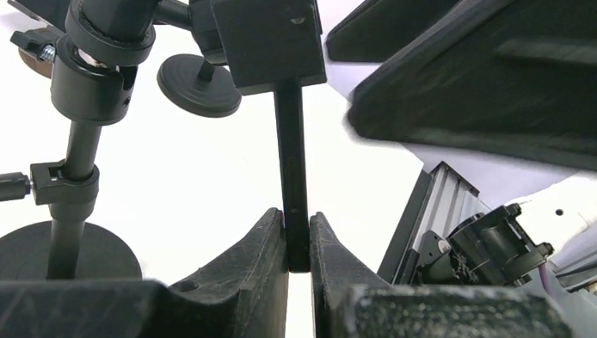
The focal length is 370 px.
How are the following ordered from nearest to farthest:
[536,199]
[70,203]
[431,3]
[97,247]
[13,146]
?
1. [431,3]
2. [70,203]
3. [97,247]
4. [13,146]
5. [536,199]

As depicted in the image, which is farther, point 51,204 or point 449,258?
point 449,258

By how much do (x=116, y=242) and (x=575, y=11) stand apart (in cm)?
33.2

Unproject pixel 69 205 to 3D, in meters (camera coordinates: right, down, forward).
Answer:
(-0.113, 0.018, 0.187)

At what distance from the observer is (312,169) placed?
52.2 cm

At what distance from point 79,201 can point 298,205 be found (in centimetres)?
13.0

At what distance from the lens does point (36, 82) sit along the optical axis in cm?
39.6

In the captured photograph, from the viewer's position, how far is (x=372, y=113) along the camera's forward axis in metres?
0.09

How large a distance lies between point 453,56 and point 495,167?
686 millimetres

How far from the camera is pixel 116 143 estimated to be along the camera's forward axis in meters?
0.39

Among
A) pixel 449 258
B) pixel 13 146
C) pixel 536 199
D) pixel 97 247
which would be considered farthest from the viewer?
pixel 449 258

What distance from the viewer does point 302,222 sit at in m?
0.12

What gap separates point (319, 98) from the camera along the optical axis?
2.167ft

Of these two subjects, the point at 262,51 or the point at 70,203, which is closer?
the point at 262,51

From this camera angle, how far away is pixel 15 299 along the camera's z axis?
3.4 cm

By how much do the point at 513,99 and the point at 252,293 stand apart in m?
0.07

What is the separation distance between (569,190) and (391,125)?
0.37 metres

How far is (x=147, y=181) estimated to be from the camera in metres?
0.38

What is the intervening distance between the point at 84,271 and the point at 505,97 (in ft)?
1.01

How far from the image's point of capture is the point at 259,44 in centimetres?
9.0

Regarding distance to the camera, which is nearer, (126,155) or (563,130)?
(563,130)

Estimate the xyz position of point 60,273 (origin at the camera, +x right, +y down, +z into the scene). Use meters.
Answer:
(-0.148, 0.065, 0.235)

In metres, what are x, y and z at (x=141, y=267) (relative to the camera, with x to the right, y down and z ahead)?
(-0.135, 0.084, 0.322)
